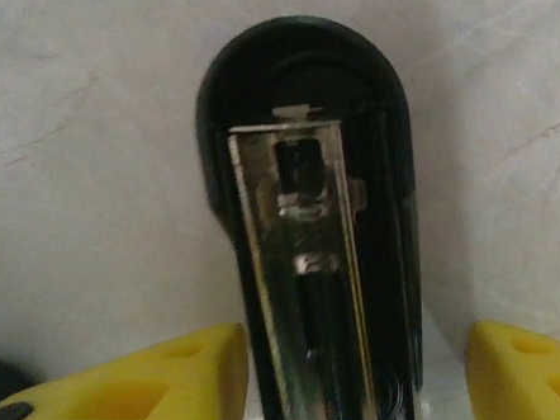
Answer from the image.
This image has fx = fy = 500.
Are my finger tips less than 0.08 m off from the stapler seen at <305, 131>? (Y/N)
Y
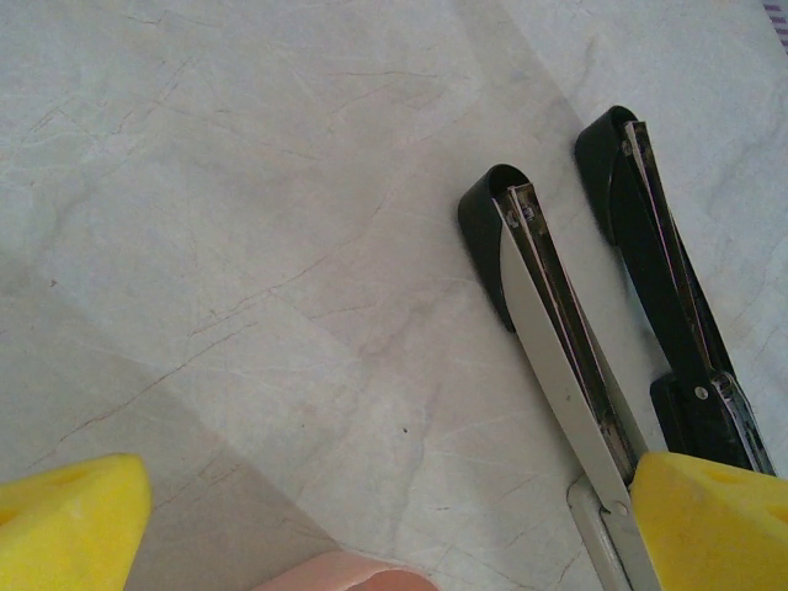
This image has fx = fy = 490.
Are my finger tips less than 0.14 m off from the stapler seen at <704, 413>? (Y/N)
N
